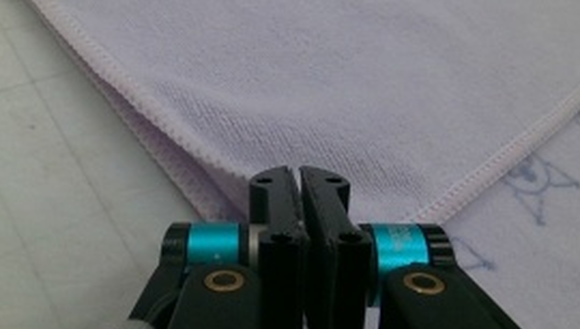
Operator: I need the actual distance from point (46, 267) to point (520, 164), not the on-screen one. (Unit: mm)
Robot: 150 millimetres
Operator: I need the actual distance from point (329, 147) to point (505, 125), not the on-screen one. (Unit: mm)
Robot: 79 millimetres
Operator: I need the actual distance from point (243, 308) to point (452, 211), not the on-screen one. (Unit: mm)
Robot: 97 millimetres
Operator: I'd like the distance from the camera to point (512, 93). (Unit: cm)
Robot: 18.8 centimetres
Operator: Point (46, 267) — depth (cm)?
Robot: 10.0 centimetres
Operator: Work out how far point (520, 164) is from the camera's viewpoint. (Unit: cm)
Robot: 16.5 centimetres
